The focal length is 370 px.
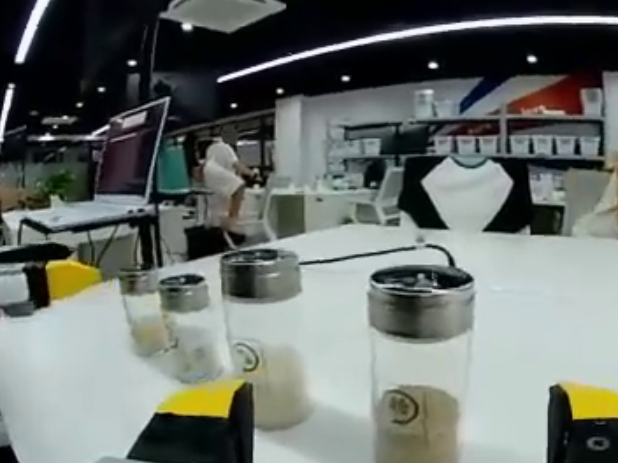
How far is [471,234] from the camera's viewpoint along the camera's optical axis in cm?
107.0

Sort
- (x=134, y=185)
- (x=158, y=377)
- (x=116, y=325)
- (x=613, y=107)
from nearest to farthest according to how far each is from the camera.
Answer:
1. (x=158, y=377)
2. (x=116, y=325)
3. (x=134, y=185)
4. (x=613, y=107)

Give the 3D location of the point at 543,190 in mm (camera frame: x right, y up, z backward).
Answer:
(2056, 369, -2799)

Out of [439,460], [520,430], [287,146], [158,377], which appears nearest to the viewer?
[439,460]

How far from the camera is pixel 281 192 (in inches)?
154.01

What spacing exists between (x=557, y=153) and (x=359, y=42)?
2.91 metres

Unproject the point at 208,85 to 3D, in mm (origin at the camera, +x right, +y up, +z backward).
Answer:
(-653, 868, -2088)

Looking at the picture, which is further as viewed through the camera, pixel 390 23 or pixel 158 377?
pixel 390 23

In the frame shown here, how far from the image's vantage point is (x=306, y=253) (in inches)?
33.69

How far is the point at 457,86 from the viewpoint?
4.85m

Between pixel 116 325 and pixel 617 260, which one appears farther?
pixel 617 260

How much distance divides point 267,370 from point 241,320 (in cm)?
3.7

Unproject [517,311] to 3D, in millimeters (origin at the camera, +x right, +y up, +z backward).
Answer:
(262, -107, -415)

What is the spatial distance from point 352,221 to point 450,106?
103.34 inches

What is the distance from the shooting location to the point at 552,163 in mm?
3988

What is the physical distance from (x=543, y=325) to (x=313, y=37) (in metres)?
4.70

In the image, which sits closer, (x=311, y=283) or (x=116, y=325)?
(x=116, y=325)

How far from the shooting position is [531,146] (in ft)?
13.54

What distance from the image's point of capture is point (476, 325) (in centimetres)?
38.8

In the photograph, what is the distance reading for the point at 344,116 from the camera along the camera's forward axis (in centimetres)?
569.3

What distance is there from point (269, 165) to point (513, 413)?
5951mm

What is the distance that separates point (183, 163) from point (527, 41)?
14.798 feet

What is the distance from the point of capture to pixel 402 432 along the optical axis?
0.546 feet
